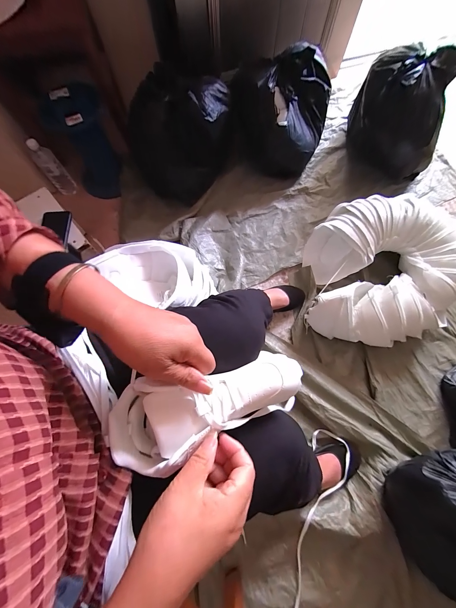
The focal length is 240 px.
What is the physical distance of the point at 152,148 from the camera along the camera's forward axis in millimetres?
921

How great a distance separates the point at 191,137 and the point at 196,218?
0.270 meters

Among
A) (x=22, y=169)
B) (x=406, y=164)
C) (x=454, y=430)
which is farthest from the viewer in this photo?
(x=406, y=164)

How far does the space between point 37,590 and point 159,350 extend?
168mm

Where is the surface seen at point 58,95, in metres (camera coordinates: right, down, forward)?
(-0.521, -0.644, 0.748)

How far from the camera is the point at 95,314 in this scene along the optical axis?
22.5 centimetres

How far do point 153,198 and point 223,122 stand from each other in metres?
0.370

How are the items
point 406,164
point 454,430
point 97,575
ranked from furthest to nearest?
point 406,164 > point 454,430 > point 97,575

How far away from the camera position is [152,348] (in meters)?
0.233

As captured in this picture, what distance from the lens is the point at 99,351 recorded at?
0.342 metres

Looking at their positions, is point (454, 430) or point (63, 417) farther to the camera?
point (454, 430)

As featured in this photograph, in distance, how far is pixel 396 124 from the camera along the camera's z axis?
85.0 centimetres

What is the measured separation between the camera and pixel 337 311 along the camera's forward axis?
2.388ft

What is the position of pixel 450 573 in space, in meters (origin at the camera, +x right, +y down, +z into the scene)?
(0.495, 0.601, 0.540)

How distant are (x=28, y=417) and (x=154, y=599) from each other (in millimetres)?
161

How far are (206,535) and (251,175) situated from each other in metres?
1.077

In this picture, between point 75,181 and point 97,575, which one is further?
point 75,181

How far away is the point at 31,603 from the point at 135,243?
0.493 metres

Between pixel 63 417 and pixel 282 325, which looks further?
pixel 282 325

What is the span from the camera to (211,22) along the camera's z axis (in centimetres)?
94.7

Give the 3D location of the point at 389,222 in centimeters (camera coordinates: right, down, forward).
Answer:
(51.3, -26.0, 77.0)

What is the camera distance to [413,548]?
0.584 m

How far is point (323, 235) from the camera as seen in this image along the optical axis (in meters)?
0.822
